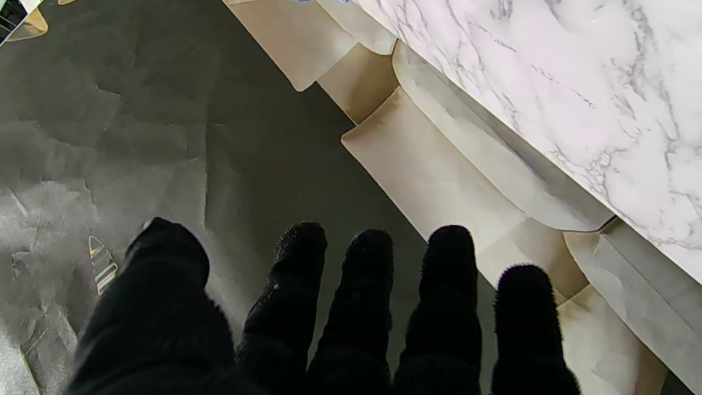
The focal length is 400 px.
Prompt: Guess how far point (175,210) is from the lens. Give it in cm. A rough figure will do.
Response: 72

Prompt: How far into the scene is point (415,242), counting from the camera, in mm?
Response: 667

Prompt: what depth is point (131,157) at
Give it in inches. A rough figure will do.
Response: 30

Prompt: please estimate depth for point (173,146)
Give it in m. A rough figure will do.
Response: 0.74

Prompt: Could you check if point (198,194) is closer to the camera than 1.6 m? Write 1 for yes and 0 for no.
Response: 1

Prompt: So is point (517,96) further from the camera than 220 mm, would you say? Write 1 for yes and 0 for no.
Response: 1

